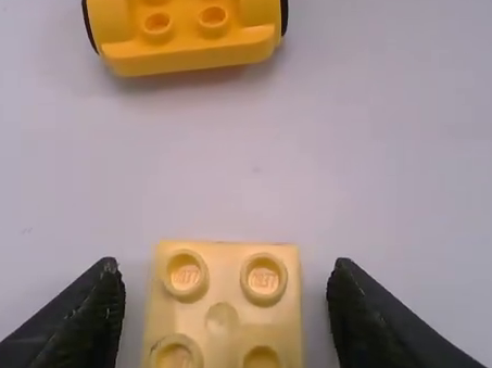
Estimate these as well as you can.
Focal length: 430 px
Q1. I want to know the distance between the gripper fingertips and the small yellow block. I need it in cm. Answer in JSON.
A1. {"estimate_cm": 1}

